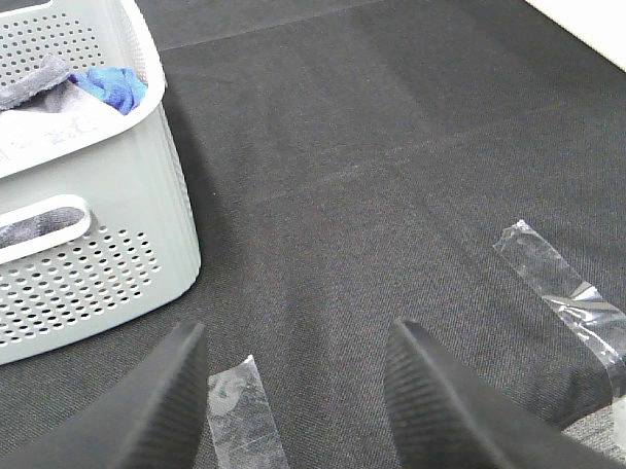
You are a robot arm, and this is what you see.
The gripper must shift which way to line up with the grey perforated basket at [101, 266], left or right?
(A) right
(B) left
B
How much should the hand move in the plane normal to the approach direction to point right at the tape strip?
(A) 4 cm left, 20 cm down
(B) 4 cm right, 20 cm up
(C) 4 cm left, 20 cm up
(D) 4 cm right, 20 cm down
A
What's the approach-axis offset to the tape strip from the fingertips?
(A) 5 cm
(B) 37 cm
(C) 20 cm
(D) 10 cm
C
